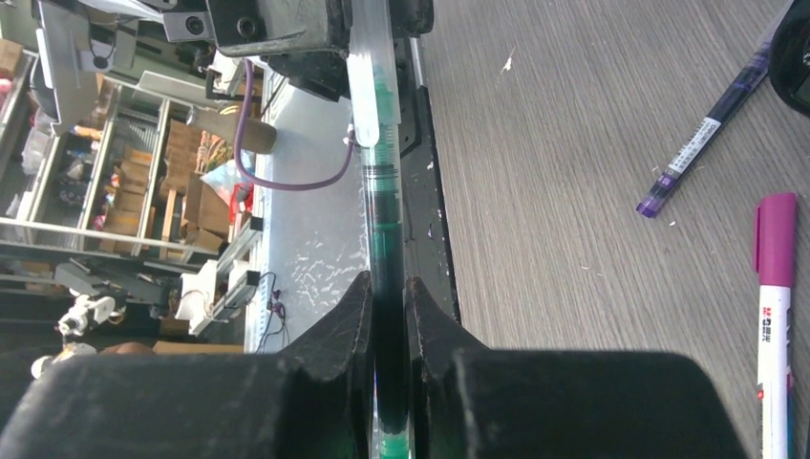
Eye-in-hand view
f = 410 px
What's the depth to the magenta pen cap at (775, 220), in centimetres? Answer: Roughly 18.2 centimetres
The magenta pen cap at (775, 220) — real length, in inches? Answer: Roughly 1.6 inches
